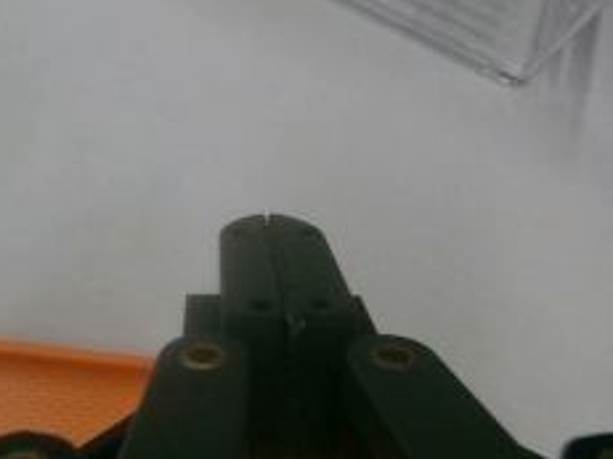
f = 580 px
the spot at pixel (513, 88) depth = 22 cm.
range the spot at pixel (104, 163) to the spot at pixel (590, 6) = 16 cm.
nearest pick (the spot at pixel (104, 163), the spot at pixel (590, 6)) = The spot at pixel (104, 163).
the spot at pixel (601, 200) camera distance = 21 cm.
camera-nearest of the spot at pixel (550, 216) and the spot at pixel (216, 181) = The spot at pixel (216, 181).
